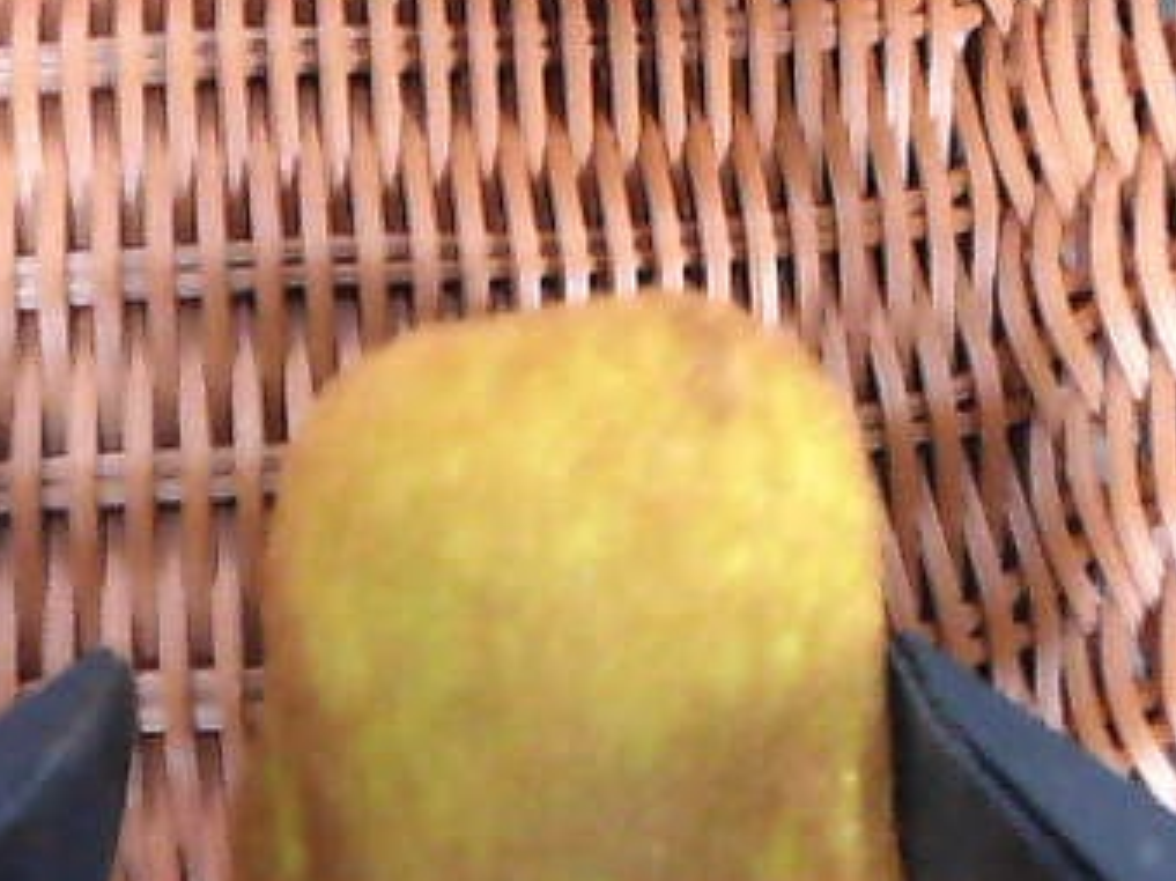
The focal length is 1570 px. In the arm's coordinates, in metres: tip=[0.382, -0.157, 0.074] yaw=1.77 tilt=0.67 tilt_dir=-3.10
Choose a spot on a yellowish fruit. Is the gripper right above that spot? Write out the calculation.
Yellowish fruit: pixel (574, 726)
Spot straight below the gripper: (524, 688)
Error right in the picture ≈ 0.002 m
Error up in the picture ≈ -0.004 m
Picture right, in the arm's axes = (cos(yaw), sin(yaw)) = (cos(1.77), sin(1.77)) = (-0.198, 0.980)
Picture up, in the arm's axes = (-sin(yaw), cos(yaw)) = (-0.980, -0.198)
Move = error right * picture right + error up * picture up = 0.002 * (-0.198, 0.980) + (-0.004) * (-0.980, -0.198) = (0.004, 0.003) m
Goal = tip + move = (0.382, -0.157) + (0.004, 0.003) = (0.386, -0.154) m
Length of the move = sqrt(0.004^2 + 0.003^2) = 0.005 m
Lined up (within 0.02 m)? 0.005 < 0.02, so yes
